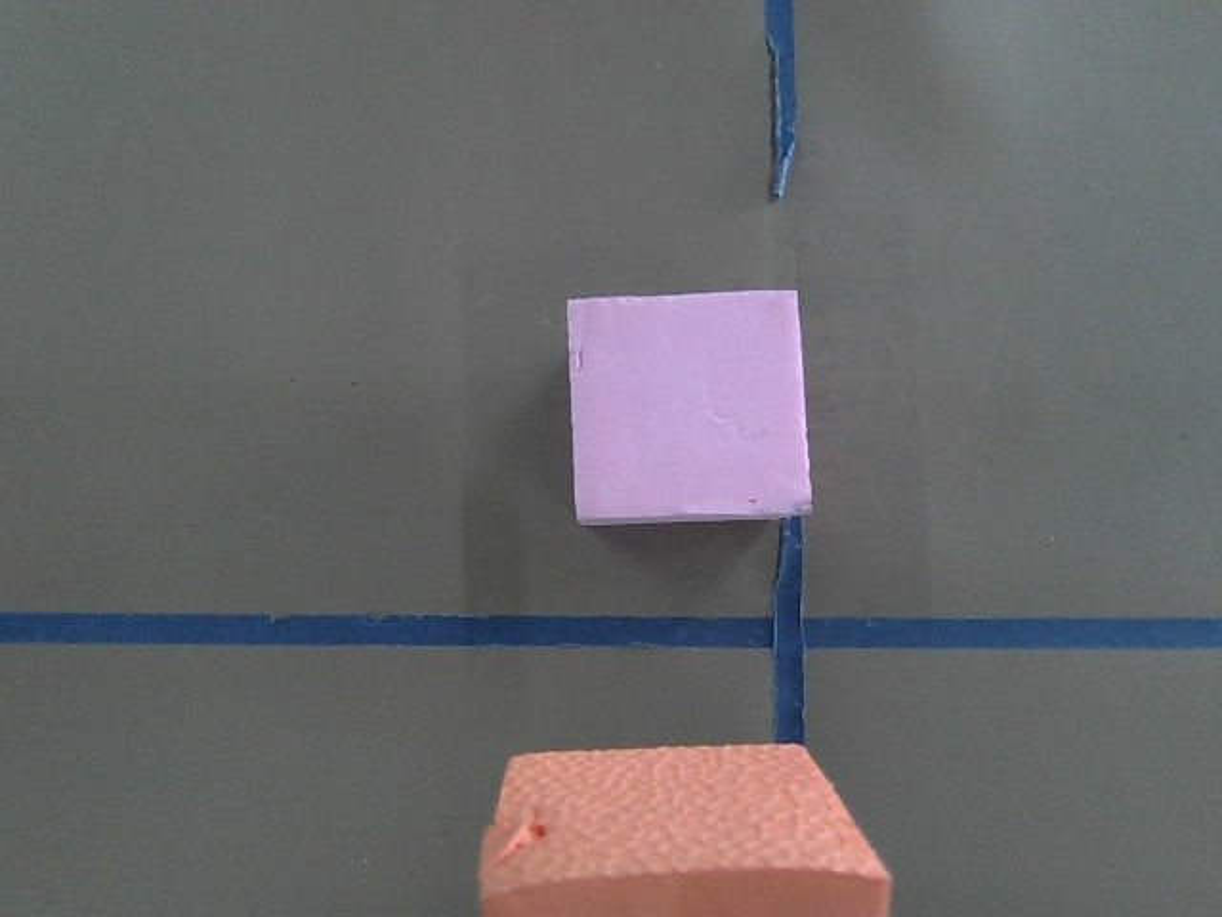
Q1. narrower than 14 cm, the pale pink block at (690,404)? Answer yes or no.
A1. yes

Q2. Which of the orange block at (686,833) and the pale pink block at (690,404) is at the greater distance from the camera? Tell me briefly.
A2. It's the pale pink block.

